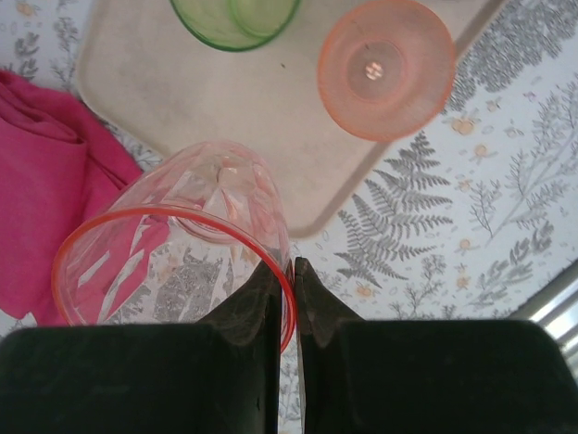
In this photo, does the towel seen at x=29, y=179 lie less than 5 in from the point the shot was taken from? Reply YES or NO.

NO

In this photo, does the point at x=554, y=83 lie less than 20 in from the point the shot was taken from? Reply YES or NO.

YES

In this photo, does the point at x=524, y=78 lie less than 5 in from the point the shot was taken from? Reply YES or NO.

NO

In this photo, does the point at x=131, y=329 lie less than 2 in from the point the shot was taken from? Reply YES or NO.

YES

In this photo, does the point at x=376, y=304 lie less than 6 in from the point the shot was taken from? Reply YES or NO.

NO

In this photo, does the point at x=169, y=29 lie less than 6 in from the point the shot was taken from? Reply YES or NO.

NO

